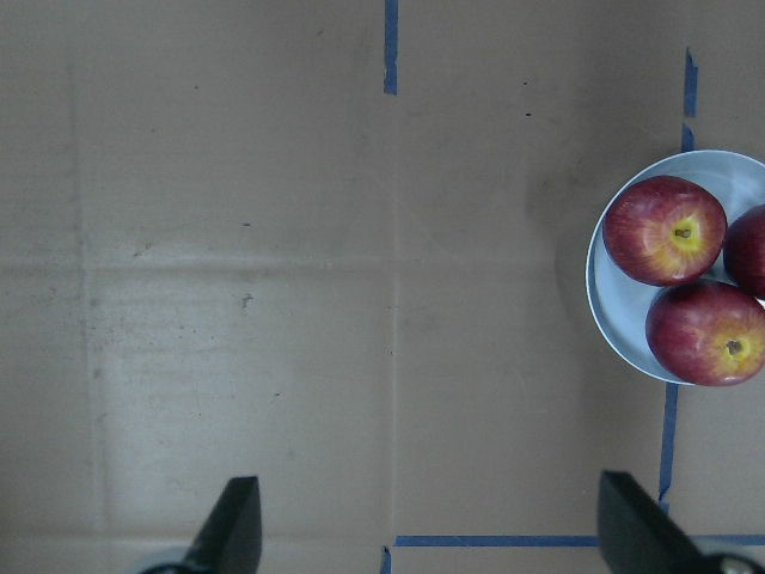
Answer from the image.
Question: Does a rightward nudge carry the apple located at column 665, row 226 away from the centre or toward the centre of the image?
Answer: Away from the centre

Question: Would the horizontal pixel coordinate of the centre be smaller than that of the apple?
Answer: Yes

